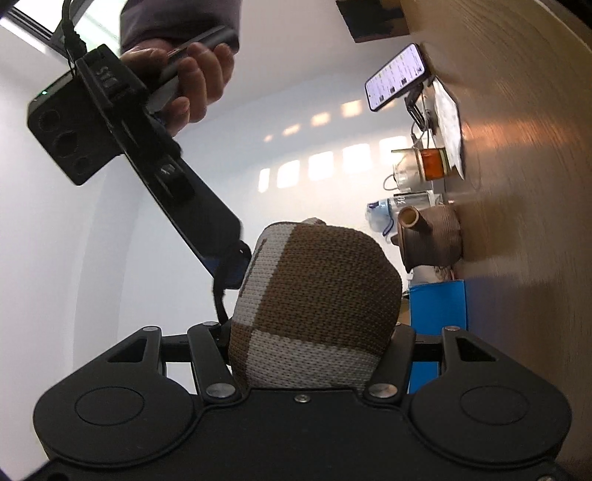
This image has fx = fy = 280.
At which pixel can you see the brown ribbed pot, and how far away, in cm?
Answer: (433,241), 40.7 cm
Who is nearer to the camera, pixel (440,343) or pixel (397,436)?
Answer: pixel (397,436)
Is the distance from the camera to pixel (363,22) smaller than the distance from the camera to pixel (266,303)?
Answer: no
I want to know how far the phone near (396,78) is from the camera.
Answer: approximately 36.1 cm
